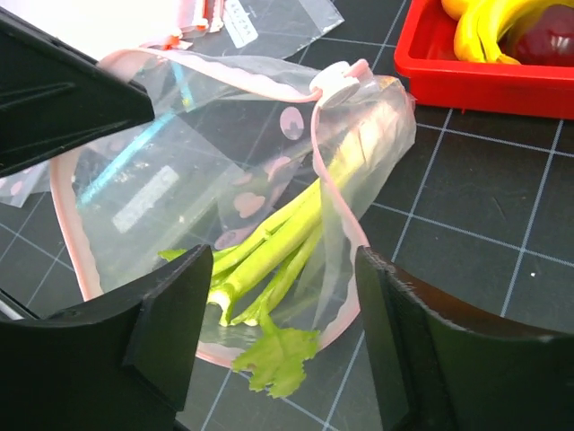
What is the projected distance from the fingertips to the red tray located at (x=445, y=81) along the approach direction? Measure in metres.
0.239 m
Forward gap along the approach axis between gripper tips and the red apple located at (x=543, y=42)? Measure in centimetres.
23.8 cm
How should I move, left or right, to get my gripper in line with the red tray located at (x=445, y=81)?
right
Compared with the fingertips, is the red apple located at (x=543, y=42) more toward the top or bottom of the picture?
top
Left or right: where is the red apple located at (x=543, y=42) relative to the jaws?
right
